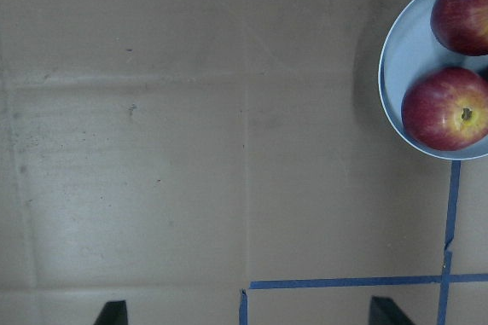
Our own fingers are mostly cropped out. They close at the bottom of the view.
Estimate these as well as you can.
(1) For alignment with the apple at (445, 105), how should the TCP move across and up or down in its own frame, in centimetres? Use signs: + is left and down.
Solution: (-19.4, -9.4)
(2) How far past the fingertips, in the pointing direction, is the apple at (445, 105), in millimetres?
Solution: 204
